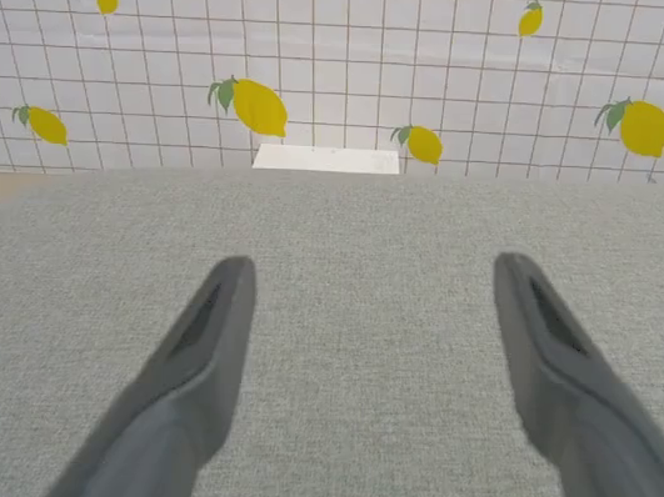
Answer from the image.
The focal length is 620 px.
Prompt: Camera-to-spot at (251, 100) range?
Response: 34.8 inches

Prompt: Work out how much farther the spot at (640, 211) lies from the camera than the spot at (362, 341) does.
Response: 3.8 inches

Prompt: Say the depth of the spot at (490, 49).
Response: 32.4 inches

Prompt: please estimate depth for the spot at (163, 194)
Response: 16.0 inches

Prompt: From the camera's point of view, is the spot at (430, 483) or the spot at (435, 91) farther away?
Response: the spot at (435, 91)

